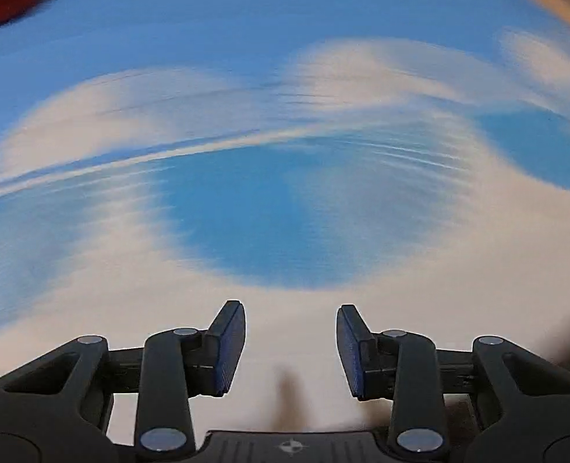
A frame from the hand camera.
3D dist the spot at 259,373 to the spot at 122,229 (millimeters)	147
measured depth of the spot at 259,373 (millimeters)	241
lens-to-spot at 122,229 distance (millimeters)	305
